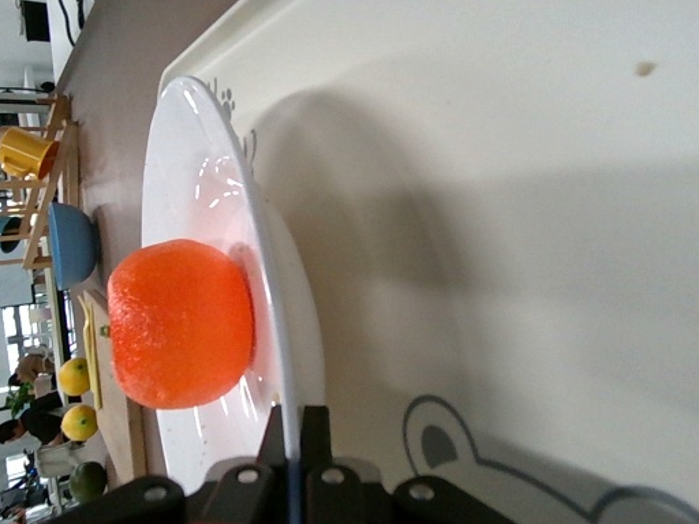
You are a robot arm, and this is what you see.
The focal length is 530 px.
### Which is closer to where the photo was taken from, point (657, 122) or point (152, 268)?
Point (657, 122).

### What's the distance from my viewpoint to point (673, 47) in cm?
Approx. 9.3 centimeters.

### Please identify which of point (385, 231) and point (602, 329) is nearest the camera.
Point (602, 329).

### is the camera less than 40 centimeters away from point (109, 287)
Yes.

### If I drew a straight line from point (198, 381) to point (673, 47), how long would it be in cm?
Approx. 18.8 centimeters.

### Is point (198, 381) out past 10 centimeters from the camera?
Yes.

